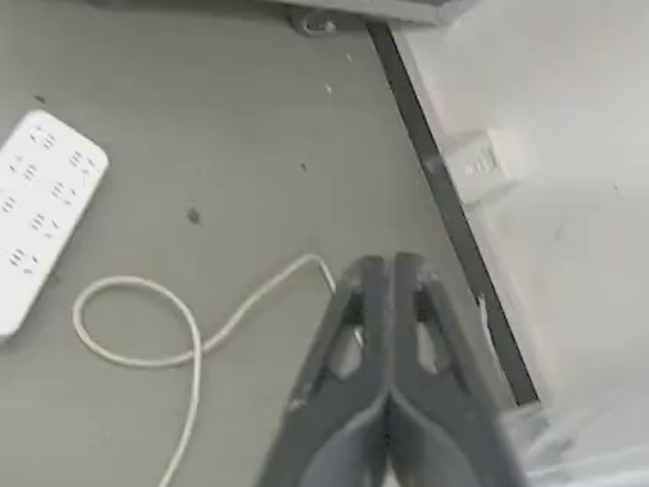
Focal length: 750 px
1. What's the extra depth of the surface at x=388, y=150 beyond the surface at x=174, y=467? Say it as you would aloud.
Forty-seven centimetres
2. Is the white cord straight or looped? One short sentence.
The cord is looped on the floor.
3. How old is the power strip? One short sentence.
I can't tell its age from the photo.
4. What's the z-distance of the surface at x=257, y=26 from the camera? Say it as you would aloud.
One hundred twenty centimetres
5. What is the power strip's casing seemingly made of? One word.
Plastic
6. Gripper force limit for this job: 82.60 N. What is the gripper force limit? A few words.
82.60 N
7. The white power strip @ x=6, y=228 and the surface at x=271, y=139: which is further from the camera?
The surface at x=271, y=139
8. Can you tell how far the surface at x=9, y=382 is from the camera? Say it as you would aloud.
Seventy-two centimetres
